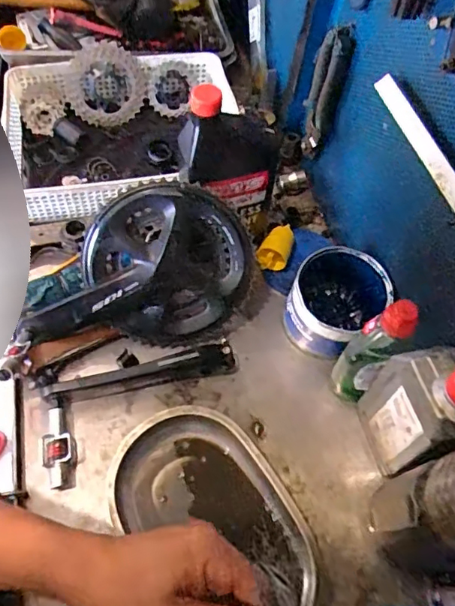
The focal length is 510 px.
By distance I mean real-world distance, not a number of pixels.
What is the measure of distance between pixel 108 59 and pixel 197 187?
1.084ft

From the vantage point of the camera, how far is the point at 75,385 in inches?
21.21

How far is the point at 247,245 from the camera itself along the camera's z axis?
576 mm

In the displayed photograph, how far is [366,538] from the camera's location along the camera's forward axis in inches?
21.33

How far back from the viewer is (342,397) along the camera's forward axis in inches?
23.66

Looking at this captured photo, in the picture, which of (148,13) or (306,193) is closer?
(306,193)

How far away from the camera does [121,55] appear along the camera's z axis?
0.722 m

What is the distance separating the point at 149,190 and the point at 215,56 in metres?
0.353

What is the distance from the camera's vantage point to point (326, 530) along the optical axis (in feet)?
1.777

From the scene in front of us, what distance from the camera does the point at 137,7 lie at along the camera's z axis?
819 mm

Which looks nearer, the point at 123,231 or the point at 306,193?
the point at 123,231

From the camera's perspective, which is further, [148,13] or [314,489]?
[148,13]

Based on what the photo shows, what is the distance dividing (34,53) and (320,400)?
64.8cm

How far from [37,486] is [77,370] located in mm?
123

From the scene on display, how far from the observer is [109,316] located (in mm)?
584

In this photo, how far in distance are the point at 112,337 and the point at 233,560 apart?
313 mm

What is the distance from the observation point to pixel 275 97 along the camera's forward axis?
0.770 metres

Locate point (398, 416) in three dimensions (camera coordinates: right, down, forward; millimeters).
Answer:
(154, 101, 499)

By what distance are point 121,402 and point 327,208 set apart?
370mm

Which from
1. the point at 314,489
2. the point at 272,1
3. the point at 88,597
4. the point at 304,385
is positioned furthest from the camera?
the point at 272,1

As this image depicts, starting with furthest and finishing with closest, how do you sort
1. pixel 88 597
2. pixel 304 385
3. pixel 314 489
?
pixel 304 385, pixel 314 489, pixel 88 597

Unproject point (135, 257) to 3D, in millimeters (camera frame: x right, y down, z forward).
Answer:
(-104, -52, 563)

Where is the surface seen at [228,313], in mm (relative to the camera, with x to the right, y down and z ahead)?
(0, 11, 607)
